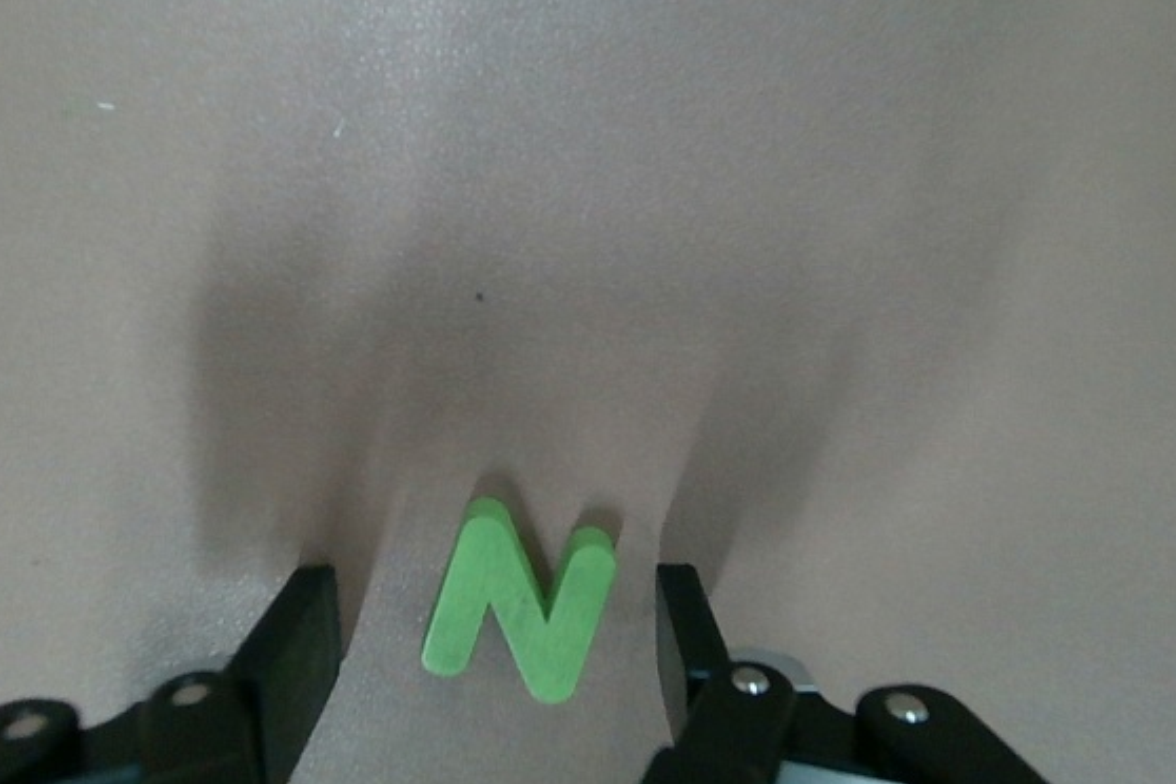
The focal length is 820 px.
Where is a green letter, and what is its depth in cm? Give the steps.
Location: (490, 572)
Endpoints: (446, 579), (594, 626)
Size in the image = √((594 - 446)² + (626 - 579)²) = 155 px
Physical size ≈ 2.9 cm
Depth = focal length · physical size / size in the image = 820 · 2.9 / 155 = 15.3 cm
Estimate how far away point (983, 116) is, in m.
0.15
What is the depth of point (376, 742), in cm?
15.8
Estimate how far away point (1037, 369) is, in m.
0.16
